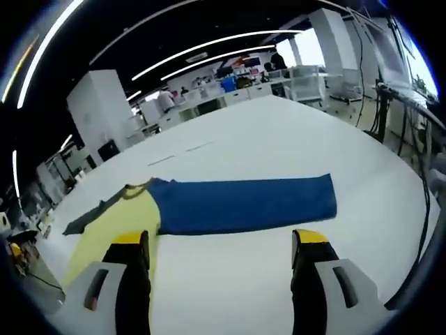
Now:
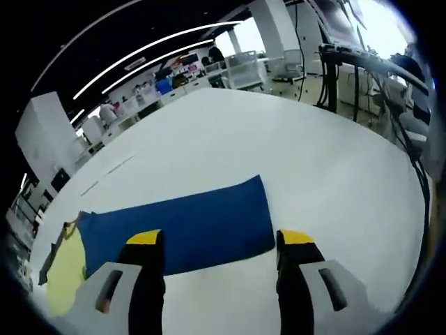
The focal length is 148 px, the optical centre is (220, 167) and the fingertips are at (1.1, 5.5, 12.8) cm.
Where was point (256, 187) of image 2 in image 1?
[327, 182]
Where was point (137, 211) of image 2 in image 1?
[220, 185]
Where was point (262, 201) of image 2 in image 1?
[331, 194]
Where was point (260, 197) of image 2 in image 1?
[330, 191]
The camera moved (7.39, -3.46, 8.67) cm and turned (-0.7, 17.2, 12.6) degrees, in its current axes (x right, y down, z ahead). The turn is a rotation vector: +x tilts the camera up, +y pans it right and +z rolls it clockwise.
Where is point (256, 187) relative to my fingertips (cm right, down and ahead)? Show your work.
Same point in image 1: (327, 182)
Lens distortion: too large to triangulate
Estimated depth ~ 16.1 cm
Right of the camera ~ 4.1 cm
Down from the camera ~ 2.2 cm
From the fingertips = (right, down, depth) - fingertips = (4.1, 2.2, 16.1) - (1.1, 5.5, 12.8) = (3.0, -3.3, 3.3) cm
Between the fingers? no
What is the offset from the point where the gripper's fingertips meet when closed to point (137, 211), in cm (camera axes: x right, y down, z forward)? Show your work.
Same point in image 1: (220, 185)
Lens distortion: too large to triangulate
Estimated depth ~ 19.8 cm
Right of the camera ~ -12.9 cm
Down from the camera ~ 6.9 cm
From the fingertips = (right, down, depth) - fingertips = (-12.9, 6.9, 19.8) - (1.1, 5.5, 12.8) = (-14.0, 1.4, 7.0) cm
Between the fingers? no
